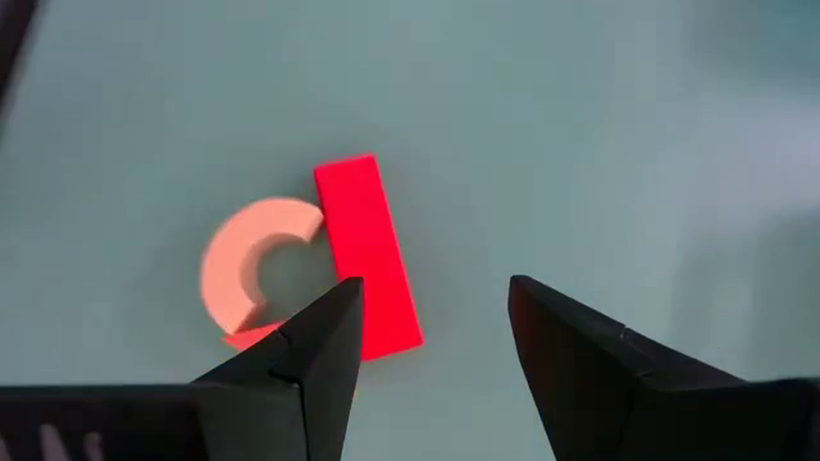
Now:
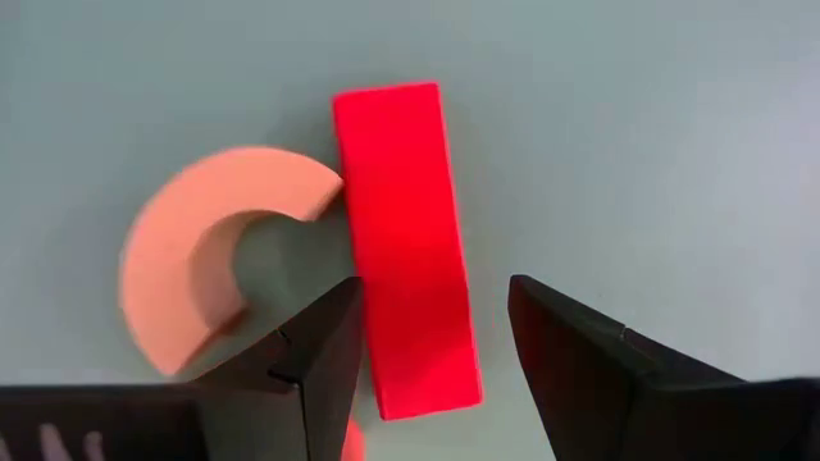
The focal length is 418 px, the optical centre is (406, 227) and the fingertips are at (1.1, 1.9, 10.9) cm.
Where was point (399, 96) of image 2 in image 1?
[353, 164]
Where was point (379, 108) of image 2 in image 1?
[340, 171]
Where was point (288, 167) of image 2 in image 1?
[293, 208]
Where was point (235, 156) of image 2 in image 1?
[263, 203]
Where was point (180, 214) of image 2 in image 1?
[235, 240]
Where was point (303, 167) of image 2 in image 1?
[301, 208]
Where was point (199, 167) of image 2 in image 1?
[245, 210]
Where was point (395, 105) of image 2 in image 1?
[349, 169]
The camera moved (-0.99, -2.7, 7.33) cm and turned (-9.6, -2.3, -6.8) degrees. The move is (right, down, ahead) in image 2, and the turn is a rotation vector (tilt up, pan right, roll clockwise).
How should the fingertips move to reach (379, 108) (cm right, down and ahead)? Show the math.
Match in image 1: (340, 171)
Lens distortion: small, but the shift is too small to rely on once the turn is undone
Estimated depth ≈ 10.2 cm
Right of the camera = (x - centre x) · depth / focal length = (379 - 406) · 10.2 / 418 = -0.7 cm
Down from the camera = (y - centre y) · depth / focal length = (108 - 227) · 10.2 / 418 = -2.9 cm
From the fingertips = (right, down, depth) - fingertips = (-0.7, -2.9, 10.2) - (1.1, 1.9, 10.9) = (-1.8, -4.8, -0.7) cm
Between the fingers? no
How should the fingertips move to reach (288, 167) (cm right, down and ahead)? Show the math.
Match in image 1: (293, 208)
Lens distortion: small
With the camera's turn undone = (293, 208) rotated by (9.6, 2.3, 6.8) degrees = (316, 125)
Disparity in y = 125 - 167 = -42 px
Pixels from centre = 125 - 227 = -102 px
Depth = (focal length · move down - pixels from centre · move ahead) / disparity = (418 · (-2.7) - (-102) · 7.33) / (-42) = (-1128.6 - (-747.66)) / (-42) = -380.94 / (-42) = 9.1 cm
Right of the camera = (x - centre x) · depth / focal length = (288 - 406) · 9.1 / 418 = -2.6 cm
Down from the camera = (y - centre y) · depth / focal length = (167 - 227) · 9.1 / 418 = -1.3 cm
From the fingertips = (right, down, depth) - fingertips = (-2.6, -1.3, 9.1) - (1.1, 1.9, 10.9) = (-3.7, -3.2, -1.8) cm
Between the fingers? no
